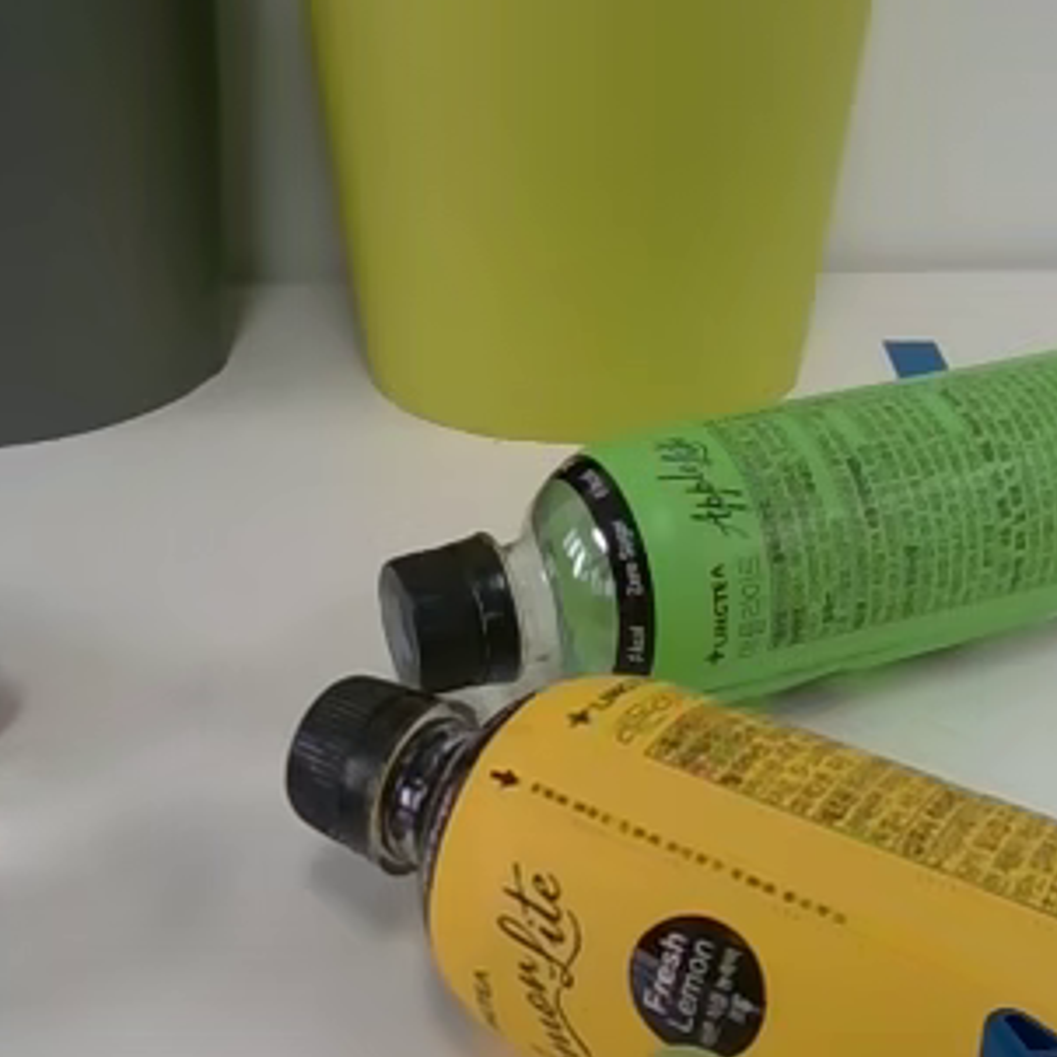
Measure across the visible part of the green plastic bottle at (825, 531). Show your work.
True size ≈ 6.0 cm
Edges: (799, 404), (854, 671)
Size in pixels = √((854 − 799)² + (671 − 404)²) = 273 px
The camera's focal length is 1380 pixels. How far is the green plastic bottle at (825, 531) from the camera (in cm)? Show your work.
Depth = focal length × true size ÷ size in pixels = 1380 × 6.0 ÷ 273 = 30.3 cm
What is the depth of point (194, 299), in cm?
48.3
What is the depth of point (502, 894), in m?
0.199
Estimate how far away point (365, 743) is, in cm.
23.6
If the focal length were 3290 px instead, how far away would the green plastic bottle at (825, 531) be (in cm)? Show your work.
Depth = focal length × true size ÷ size in pixels = 3290 × 6.0 ÷ 273 = 72.3 cm
